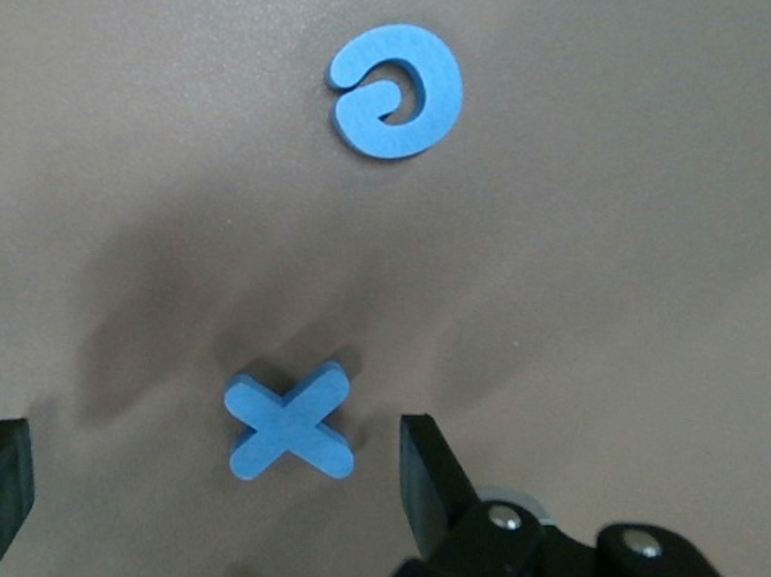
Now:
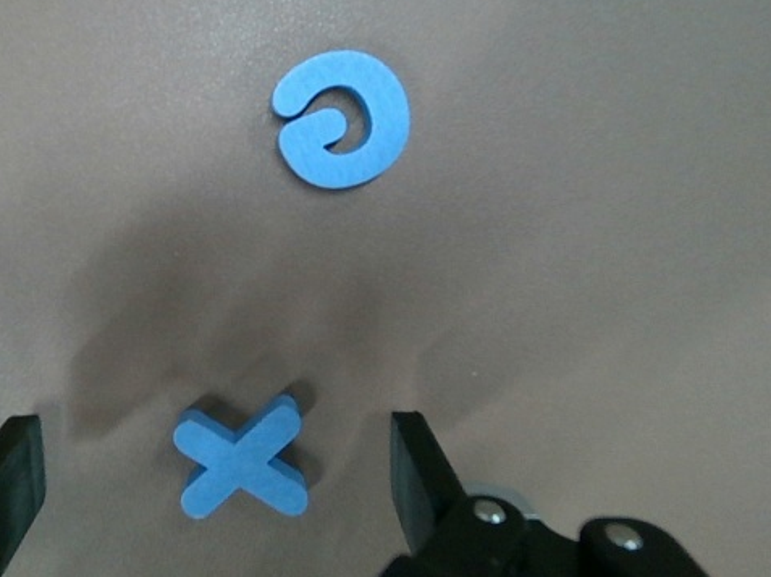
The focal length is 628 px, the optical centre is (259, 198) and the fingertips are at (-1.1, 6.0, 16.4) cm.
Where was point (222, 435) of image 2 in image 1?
[271, 399]
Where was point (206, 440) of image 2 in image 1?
[255, 403]
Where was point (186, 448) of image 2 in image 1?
[237, 411]
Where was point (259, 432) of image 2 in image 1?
[307, 396]
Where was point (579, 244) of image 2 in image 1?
[620, 219]
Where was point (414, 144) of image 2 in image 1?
[465, 117]
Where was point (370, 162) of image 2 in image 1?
[423, 133]
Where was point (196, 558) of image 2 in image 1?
[242, 519]
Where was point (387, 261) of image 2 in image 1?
[434, 232]
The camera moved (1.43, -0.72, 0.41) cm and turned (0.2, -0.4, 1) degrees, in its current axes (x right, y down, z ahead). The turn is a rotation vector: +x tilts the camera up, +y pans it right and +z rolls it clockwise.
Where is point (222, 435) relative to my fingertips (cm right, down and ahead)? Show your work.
Match in image 1: (271, 399)
Lens distortion: small
With the camera's turn undone = (271, 399) rotated by (-0.2, 0.4, -1) degrees = (279, 401)
Parallax in x = 279 - 222 = 57 px
Pixels from centre = 279 - 259 = 20 px
Depth = (focal length * move right - pixels from centre * move ahead) / parallax = (628 * 1.43 - 20 * 0.41) / 57 = (898.04 - 8.2) / 57 = 889.84 / 57 = 15.6 cm
Right of the camera = (x - centre x) * depth / focal length = (222 - 259) * 15.6 / 628 = -0.9 cm
Down from the camera = (y - centre y) * depth / focal length = (435 - 198) * 15.6 / 628 = 5.9 cm
Offset = (right, down, depth) - fingertips = (-0.9, 5.9, 15.6) - (-1.1, 6.0, 16.4) = (0.2, -0.1, -0.8) cm
Between the fingers? yes
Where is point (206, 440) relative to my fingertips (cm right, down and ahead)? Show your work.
Match in image 1: (255, 403)
Lens distortion: small
With the camera's turn undone = (255, 403) rotated by (-0.2, 0.4, -1) degrees = (263, 405)
Parallax in x = 263 - 206 = 57 px
Pixels from centre = 263 - 259 = 4 px
Depth = (focal length * move right - pixels from centre * move ahead) / parallax = (628 * 1.43 - 4 * 0.41) / 57 = (898.04 - 1.64) / 57 = 896.4 / 57 = 15.7 cm
Right of the camera = (x - centre x) * depth / focal length = (206 - 259) * 15.7 / 628 = -1.3 cm
Down from the camera = (y - centre y) * depth / focal length = (440 - 198) * 15.7 / 628 = 6.0 cm
Offset = (right, down, depth) - fingertips = (-1.3, 6.0, 15.7) - (-1.1, 6.0, 16.4) = (-0.2, 0.0, -0.7) cm
Between the fingers? yes
